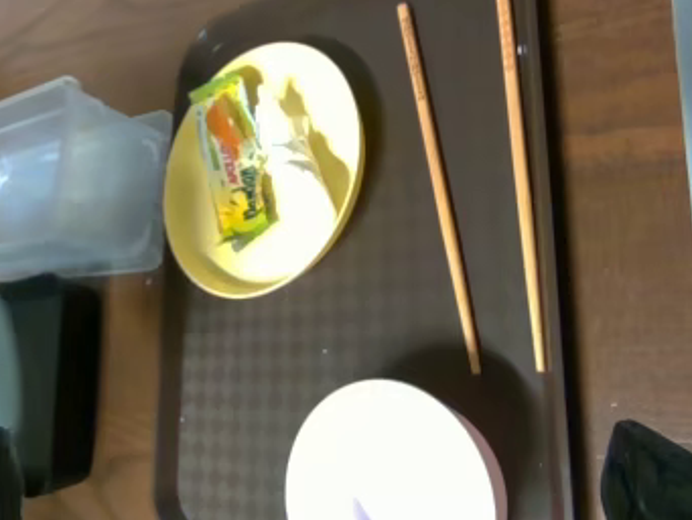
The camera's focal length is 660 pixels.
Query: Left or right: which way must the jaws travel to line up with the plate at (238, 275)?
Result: left
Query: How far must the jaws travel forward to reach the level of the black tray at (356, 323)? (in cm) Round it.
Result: approx. 28 cm
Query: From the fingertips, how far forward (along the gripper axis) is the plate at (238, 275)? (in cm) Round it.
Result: approx. 35 cm
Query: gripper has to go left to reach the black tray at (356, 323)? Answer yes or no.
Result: no
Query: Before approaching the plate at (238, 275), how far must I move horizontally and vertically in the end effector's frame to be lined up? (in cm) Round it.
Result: left by 5 cm; down by 15 cm
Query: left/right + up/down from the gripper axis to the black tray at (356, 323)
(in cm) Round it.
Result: right by 3 cm; down by 15 cm
